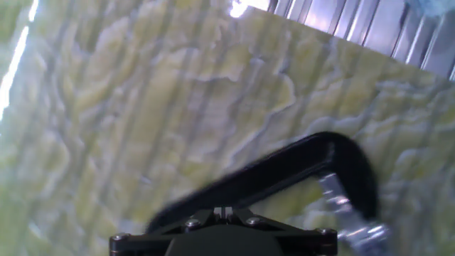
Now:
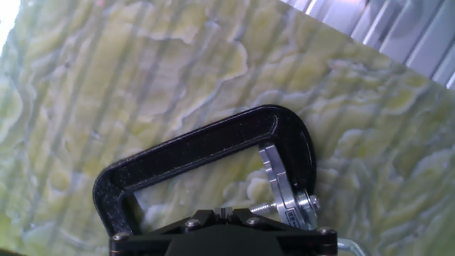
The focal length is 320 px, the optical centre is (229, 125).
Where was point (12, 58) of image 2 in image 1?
[59, 113]
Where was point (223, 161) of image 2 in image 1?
[279, 195]
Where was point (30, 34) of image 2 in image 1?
[77, 88]
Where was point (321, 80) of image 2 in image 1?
[370, 103]
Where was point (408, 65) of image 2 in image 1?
[452, 78]
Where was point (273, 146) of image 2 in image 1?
[334, 174]
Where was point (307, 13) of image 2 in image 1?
[348, 39]
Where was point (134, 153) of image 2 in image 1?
[184, 194]
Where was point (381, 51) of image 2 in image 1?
[424, 68]
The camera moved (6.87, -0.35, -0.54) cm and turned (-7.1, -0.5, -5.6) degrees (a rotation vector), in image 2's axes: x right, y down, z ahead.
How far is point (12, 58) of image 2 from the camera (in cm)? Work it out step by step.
Match in image 1: (59, 113)
Lens distortion: small
With the camera's turn undone = (59, 113) rotated by (7.1, 0.5, 5.6) degrees = (64, 56)
Shift in x = 64 - 12 = 52 px
Pixels from centre = 64 - 229 = -165 px
Depth = (focal length × move right - pixels from centre × move ahead) / shift = (320 × 6.87 - (-165) × (-0.54)) / 52 = (2198.4 - 89.1) / 52 = 2109.3 / 52 = 40.6 cm
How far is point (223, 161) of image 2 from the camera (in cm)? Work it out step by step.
Match in image 1: (279, 195)
Lens distortion: small
With the camera's turn undone = (279, 195) rotated by (7.1, 0.5, 5.6) degrees = (276, 159)
Shift in x = 276 - 223 = 53 px
Pixels from centre = 276 - 229 = 47 px
Depth = (focal length × move right - pixels from centre × move ahead) / shift = (320 × 6.87 - 47 × (-0.54)) / 53 = (2198.4 - (-25.38)) / 53 = 2223.78 / 53 = 42.0 cm
